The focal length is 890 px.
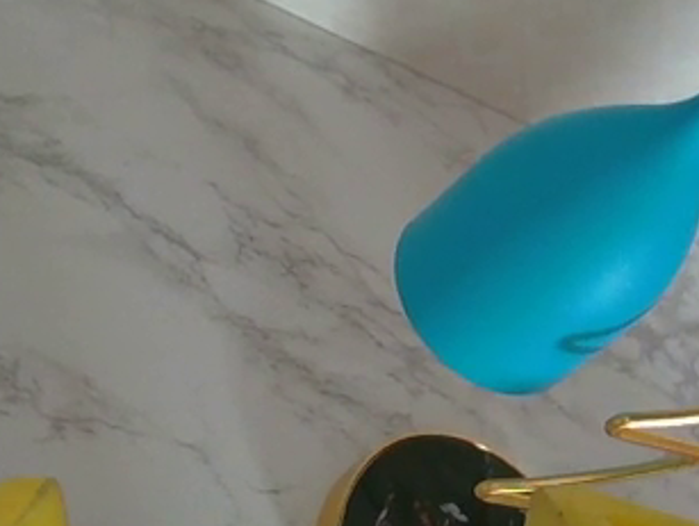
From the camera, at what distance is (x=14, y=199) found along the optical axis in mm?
433

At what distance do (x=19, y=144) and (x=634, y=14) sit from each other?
0.43 m

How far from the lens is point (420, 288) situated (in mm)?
324

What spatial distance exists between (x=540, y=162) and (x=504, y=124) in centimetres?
42.9

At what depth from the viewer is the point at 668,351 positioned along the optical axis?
2.149 feet

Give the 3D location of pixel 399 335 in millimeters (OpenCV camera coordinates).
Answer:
(29, 42, 524)

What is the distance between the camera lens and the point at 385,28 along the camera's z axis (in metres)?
0.65

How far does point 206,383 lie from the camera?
1.430 ft

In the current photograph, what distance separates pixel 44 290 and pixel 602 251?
0.858 ft

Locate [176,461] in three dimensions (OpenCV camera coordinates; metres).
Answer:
(-0.079, 0.091, 0.405)

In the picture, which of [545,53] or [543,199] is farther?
[545,53]

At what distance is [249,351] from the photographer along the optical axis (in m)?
0.46

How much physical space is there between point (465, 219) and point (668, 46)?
16.75 inches

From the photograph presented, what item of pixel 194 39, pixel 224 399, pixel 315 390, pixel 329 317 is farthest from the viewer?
pixel 194 39

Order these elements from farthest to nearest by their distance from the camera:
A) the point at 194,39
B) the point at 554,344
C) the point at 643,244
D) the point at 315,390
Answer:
the point at 194,39, the point at 315,390, the point at 554,344, the point at 643,244

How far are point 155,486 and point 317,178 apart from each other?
0.23 meters

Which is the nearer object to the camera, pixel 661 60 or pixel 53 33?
pixel 53 33

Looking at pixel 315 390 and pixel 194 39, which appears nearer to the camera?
pixel 315 390

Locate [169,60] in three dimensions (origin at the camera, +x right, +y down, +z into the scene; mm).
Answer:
(-112, -126, 546)

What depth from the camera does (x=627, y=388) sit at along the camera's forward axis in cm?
60.7

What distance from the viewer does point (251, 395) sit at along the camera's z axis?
0.45 meters

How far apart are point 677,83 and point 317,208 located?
31.7cm

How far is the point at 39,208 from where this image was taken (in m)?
0.44
